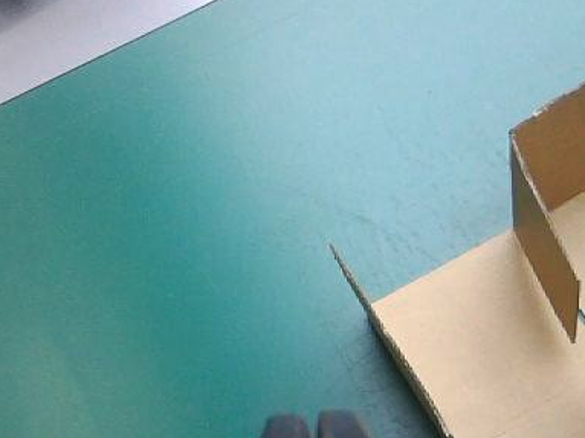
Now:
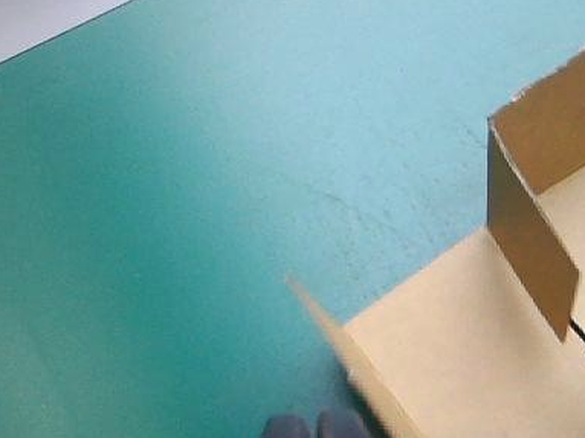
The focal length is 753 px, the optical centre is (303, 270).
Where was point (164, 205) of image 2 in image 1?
[193, 225]
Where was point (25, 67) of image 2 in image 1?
[59, 91]
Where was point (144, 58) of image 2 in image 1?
[174, 82]
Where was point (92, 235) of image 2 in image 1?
[122, 255]
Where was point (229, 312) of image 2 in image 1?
[257, 331]
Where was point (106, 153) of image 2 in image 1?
[136, 174]
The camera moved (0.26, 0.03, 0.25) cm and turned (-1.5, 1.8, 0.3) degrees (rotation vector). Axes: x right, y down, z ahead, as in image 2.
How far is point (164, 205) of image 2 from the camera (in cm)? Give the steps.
Match in image 1: (193, 225)
Lens distortion: small
Corrected for the turn = (193, 225) rotated by (1.5, -1.8, -0.3) degrees = (168, 206)
Shift in x = 168 - 164 = 4 px, too small to triangulate
Depth ≈ 52.6 cm
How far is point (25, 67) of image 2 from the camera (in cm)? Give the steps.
Match in image 1: (59, 91)
Lens distortion: small
Corrected for the turn = (59, 91) rotated by (1.5, -1.8, -0.3) degrees = (30, 69)
Shift in x = 30 - 25 = 5 px, too small to triangulate
Depth ≈ 61.1 cm
